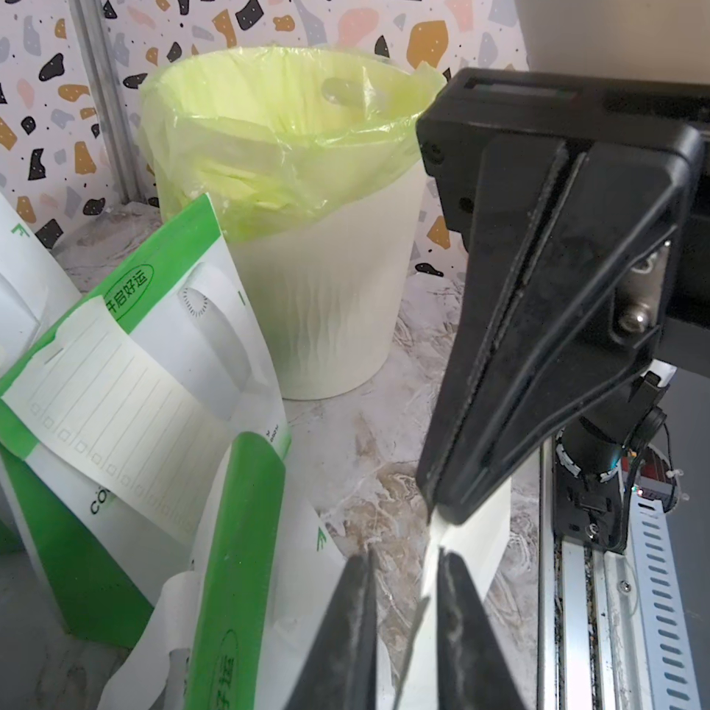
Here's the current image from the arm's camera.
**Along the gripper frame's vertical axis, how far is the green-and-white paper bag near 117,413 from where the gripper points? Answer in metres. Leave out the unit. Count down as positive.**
0.085

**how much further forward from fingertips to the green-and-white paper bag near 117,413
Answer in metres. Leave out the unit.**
0.151

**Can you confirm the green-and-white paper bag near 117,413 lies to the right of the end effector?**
No

